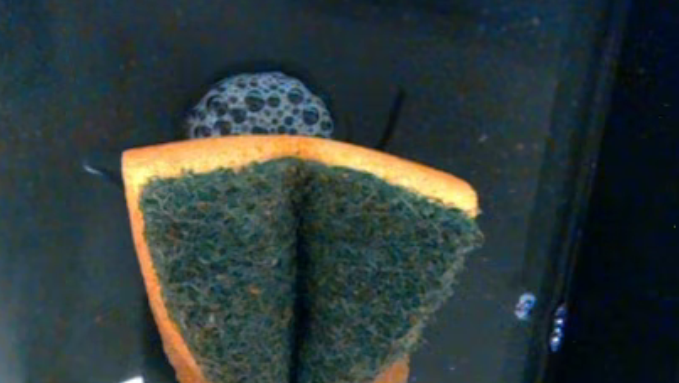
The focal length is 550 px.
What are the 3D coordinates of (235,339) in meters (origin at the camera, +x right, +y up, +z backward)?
(-0.015, -0.021, -0.076)

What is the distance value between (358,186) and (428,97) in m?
0.055

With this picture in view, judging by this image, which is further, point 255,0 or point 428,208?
point 255,0

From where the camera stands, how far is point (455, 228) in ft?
0.289

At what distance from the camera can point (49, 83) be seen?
120 mm

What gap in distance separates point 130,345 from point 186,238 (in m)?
0.063

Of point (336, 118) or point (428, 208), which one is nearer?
point (428, 208)

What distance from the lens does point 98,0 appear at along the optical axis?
12.1cm

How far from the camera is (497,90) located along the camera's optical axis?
137mm

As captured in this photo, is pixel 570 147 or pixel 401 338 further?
pixel 570 147

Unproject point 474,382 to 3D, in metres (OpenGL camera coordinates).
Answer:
(0.034, -0.049, -0.141)

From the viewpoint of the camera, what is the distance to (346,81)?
0.430ft

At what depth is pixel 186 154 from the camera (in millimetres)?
84

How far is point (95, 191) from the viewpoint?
0.403 feet

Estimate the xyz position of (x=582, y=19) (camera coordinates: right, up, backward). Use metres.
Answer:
(0.057, 0.041, -0.139)

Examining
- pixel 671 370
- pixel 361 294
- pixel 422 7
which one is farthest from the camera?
pixel 422 7

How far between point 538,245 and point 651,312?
0.030 m

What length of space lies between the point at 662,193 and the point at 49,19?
0.454 ft

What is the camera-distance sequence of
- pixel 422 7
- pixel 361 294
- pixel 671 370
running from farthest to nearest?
pixel 422 7, pixel 671 370, pixel 361 294

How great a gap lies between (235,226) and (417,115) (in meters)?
0.067

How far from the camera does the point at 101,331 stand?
125mm

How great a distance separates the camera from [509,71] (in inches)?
5.41
